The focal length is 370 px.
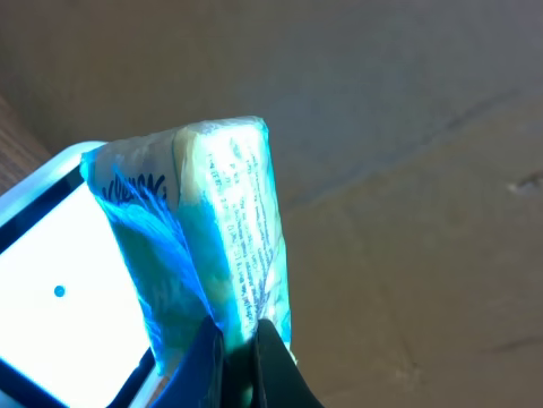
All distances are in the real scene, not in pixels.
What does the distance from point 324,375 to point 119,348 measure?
0.186 metres

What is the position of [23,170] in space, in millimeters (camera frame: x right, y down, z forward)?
(-145, -20, 204)

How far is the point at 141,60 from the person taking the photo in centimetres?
20.3

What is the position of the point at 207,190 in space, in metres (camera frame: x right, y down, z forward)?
(-0.012, -0.003, 0.071)

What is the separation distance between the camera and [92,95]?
21.8 cm

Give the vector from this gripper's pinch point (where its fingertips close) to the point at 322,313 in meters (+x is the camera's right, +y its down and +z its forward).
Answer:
(0.040, 0.038, 0.153)

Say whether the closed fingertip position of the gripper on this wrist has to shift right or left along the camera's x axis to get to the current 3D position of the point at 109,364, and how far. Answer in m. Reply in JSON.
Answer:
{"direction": "left", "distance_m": 0.050}

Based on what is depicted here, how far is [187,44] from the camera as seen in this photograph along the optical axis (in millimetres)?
194

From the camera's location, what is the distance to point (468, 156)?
186mm

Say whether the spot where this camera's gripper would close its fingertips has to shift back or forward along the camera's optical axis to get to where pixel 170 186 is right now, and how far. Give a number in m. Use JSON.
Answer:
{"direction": "back", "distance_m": 0.024}

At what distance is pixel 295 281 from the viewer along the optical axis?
24.2cm

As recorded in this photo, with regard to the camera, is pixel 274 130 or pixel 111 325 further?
pixel 274 130

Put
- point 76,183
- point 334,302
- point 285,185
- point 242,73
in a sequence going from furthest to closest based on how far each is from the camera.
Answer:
point 334,302 > point 285,185 > point 242,73 > point 76,183

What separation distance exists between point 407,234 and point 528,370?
0.117 metres

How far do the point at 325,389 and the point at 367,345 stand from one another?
56 mm

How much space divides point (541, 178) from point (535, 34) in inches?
2.60

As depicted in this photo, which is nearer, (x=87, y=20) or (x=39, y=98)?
(x=87, y=20)

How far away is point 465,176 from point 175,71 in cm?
16.3

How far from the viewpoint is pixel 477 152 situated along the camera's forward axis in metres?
0.184

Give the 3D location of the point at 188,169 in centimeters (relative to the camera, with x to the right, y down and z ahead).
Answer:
(-1.6, -0.7, 6.9)

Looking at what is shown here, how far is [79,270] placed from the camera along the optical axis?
0.411 feet

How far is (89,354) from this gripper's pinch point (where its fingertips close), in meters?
0.063

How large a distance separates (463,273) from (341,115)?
11.4 centimetres

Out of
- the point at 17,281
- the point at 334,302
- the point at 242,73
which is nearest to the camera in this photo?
the point at 17,281

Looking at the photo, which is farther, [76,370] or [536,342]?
[536,342]

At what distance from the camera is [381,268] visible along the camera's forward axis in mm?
224

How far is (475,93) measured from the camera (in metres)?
0.174
